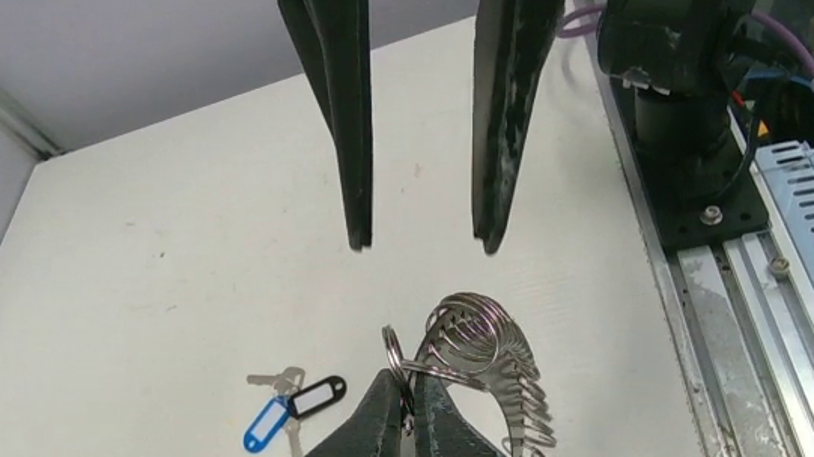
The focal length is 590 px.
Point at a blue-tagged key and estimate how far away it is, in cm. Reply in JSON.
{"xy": [265, 427], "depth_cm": 44.5}
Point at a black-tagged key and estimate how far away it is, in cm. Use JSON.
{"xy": [321, 394], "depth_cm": 44.1}
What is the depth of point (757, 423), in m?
0.339
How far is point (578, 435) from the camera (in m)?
0.367
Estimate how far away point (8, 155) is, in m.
0.770
